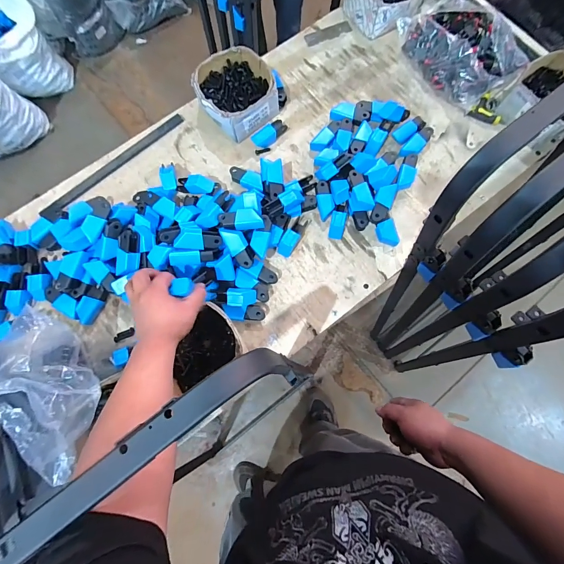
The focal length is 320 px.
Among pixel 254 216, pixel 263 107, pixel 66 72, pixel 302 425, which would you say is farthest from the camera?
pixel 66 72

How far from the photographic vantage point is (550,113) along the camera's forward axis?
385 millimetres

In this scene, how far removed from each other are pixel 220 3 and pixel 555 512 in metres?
1.10

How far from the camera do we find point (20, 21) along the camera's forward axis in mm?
1706

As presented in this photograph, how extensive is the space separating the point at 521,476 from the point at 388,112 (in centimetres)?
69.8

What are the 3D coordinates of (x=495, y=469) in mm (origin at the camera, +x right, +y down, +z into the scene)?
(262, 229, 389)

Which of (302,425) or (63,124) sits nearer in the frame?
(302,425)

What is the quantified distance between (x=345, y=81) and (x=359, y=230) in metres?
0.41

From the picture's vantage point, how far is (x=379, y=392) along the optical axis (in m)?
1.35

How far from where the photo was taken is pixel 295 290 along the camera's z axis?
0.67 metres

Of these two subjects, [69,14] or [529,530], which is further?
[69,14]

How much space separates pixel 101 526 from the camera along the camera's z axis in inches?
12.06

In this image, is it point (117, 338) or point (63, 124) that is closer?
point (117, 338)

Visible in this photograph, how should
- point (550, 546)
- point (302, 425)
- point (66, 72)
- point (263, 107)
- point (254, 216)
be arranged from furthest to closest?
point (66, 72) → point (302, 425) → point (263, 107) → point (254, 216) → point (550, 546)

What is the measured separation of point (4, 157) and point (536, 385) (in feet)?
9.43

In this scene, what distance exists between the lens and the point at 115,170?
75.6cm

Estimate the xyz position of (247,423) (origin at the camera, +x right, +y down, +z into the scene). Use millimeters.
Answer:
(-141, 585, 1358)

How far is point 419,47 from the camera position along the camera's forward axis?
781 mm

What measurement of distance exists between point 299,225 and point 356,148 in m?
0.23

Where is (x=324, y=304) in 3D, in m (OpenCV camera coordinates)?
(0.087, 0.044, 0.659)

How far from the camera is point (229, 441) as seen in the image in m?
1.35

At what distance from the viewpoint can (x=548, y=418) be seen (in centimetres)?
140.5

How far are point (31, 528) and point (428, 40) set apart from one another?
1.11m
